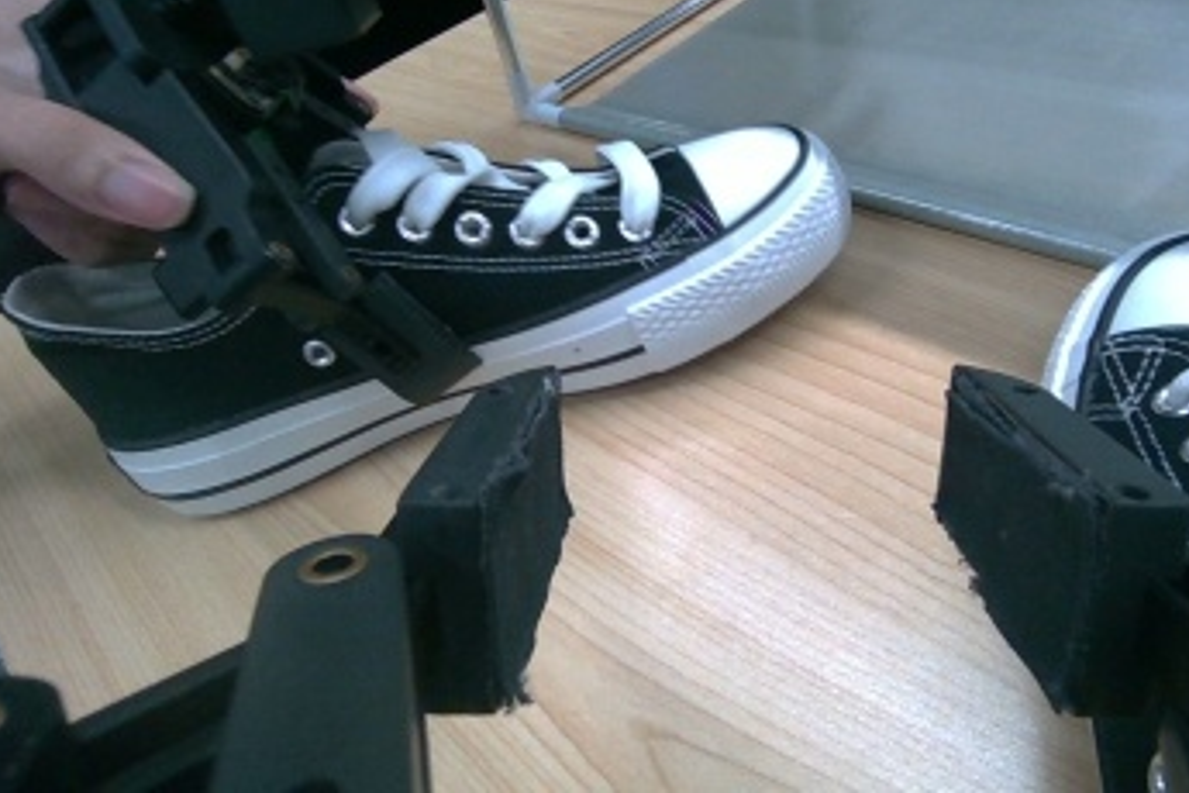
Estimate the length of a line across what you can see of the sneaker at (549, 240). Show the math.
Actual span ≈ 24.6 cm
Edge pixels: (72, 396), (826, 151)
Span in the image = sqrt((826 - 72)^2 + (396 - 151)^2) = 793 px
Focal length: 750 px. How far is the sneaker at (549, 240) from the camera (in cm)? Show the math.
Depth = focal length * actual span / span in the image = 750 * 24.6 / 793 = 23.3 cm
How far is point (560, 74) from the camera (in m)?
0.439
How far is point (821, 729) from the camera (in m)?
0.166
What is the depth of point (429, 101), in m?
0.448
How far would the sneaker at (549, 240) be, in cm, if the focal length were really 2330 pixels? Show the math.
Depth = focal length * actual span / span in the image = 2330 * 24.6 / 793 = 72.3 cm
